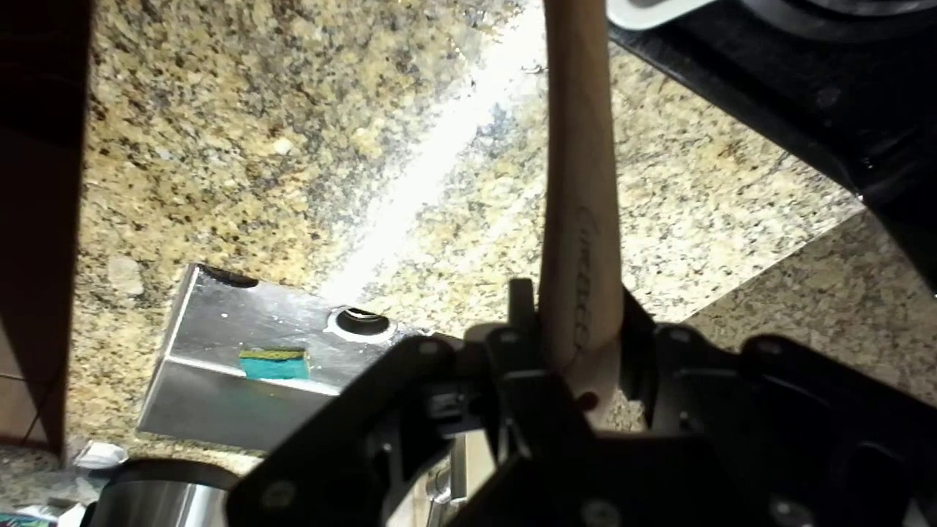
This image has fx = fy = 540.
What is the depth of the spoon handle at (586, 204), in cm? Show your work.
Real size ≈ 1.9 cm
Endpoints: (547, 204), (617, 204)
Apparent size = 617 - 547 = 70 px
Depth = focal length · real size / apparent size = 540 · 1.9 / 70 = 14.7 cm
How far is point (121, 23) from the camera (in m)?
0.340
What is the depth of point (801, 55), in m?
0.312
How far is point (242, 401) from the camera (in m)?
1.006
